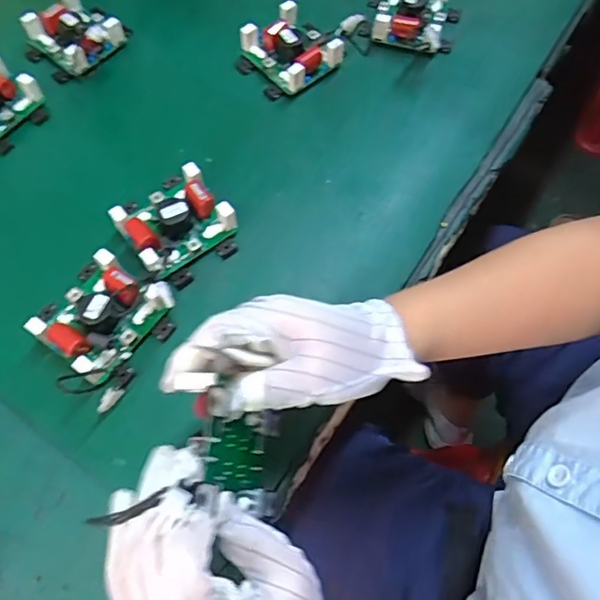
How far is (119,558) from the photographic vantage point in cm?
27.7

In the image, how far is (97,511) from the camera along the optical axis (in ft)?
1.262

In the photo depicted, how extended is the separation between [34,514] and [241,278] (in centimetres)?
23.5

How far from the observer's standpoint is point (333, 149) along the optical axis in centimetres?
53.0

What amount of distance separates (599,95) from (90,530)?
1.510 meters

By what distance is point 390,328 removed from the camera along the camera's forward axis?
1.079 ft

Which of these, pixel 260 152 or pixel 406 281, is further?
pixel 260 152

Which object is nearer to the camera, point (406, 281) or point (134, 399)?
point (134, 399)

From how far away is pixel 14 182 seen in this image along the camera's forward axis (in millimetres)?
507

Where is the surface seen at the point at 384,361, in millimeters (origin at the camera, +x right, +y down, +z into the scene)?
(49, 35, 320)

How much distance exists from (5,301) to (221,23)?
40.6 cm

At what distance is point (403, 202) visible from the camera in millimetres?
501

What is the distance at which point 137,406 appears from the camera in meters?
0.412

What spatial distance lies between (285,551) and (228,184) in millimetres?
336

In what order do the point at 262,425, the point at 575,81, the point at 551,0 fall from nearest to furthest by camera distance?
the point at 262,425, the point at 551,0, the point at 575,81

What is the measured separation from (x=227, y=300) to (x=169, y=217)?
0.086 metres

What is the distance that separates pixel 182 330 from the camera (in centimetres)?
43.7

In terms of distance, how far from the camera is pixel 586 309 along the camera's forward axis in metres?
0.397

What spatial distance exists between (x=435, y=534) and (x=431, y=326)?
0.230 m

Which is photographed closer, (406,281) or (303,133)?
(406,281)

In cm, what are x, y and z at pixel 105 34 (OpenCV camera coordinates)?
(-20.8, -28.4, 55.0)

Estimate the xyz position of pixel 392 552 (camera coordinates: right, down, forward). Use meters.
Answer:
(0.079, 0.217, 0.485)

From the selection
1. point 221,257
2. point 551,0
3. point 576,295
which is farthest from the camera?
point 551,0
